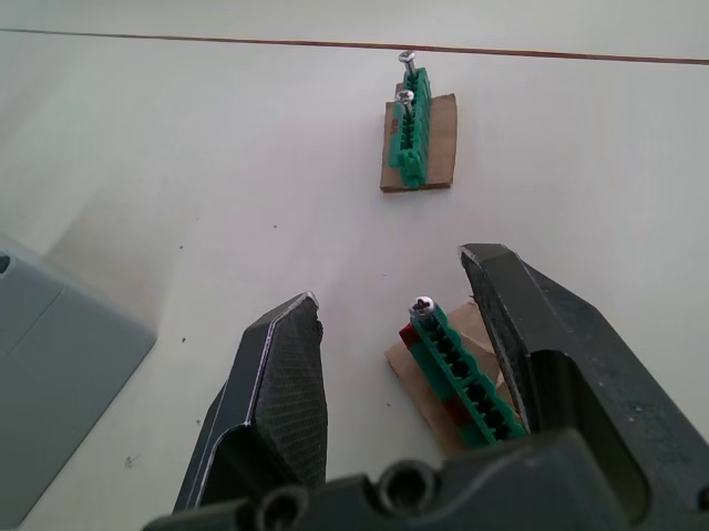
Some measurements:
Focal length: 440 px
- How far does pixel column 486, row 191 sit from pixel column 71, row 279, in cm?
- 13.1 centimetres.
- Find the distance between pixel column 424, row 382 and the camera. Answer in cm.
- 11.2 centimetres.
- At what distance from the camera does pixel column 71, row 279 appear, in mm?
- 123 millimetres.
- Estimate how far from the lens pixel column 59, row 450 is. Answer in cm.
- 13.1 centimetres.
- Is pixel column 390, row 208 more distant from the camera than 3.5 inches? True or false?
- True.
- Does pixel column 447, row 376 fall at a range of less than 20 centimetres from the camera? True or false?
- True.
